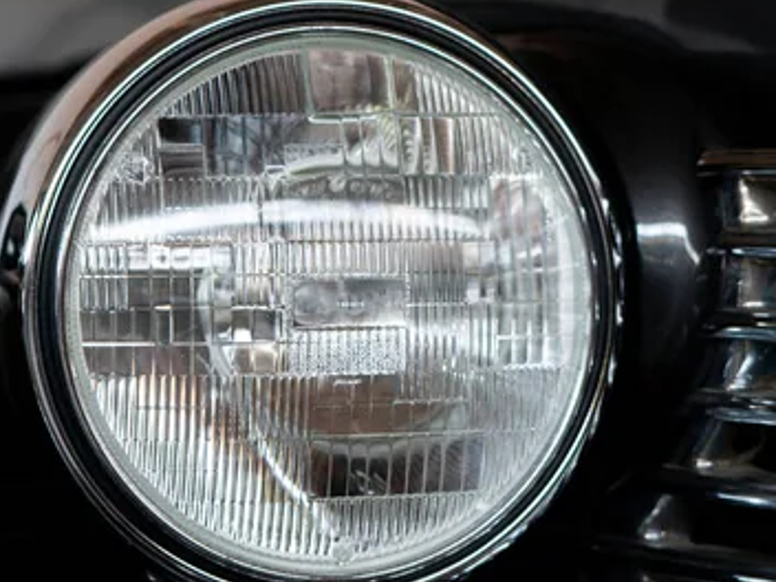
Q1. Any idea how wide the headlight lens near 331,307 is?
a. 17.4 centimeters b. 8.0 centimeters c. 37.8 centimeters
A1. a

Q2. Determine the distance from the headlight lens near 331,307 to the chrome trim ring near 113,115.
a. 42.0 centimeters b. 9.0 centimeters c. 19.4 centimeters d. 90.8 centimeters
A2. b

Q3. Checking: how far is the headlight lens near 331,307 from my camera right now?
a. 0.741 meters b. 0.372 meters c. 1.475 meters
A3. a

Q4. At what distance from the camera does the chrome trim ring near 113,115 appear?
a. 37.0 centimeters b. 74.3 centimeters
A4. b

